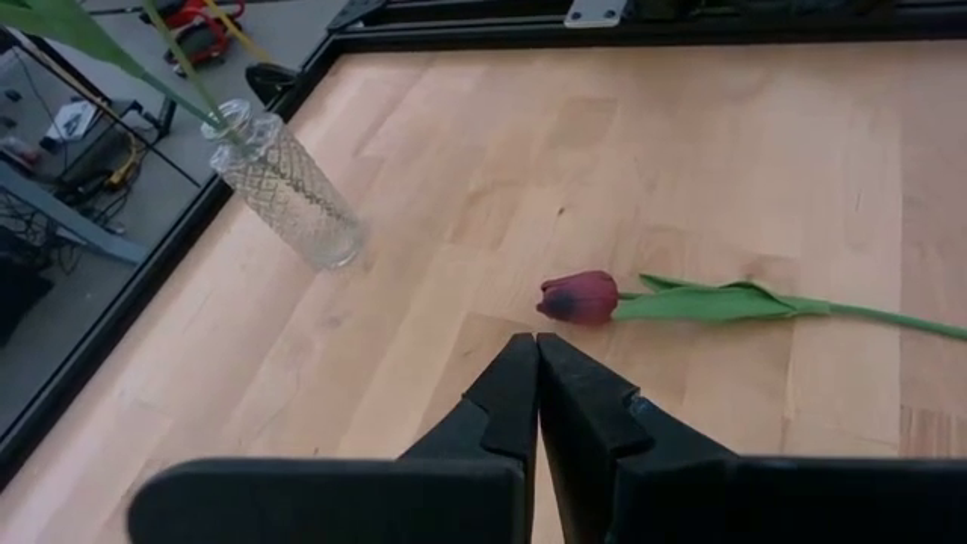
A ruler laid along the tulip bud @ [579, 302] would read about 4.2 centimetres.
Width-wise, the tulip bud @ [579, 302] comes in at 2.9 centimetres.
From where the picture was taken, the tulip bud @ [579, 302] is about 27.8 centimetres away.
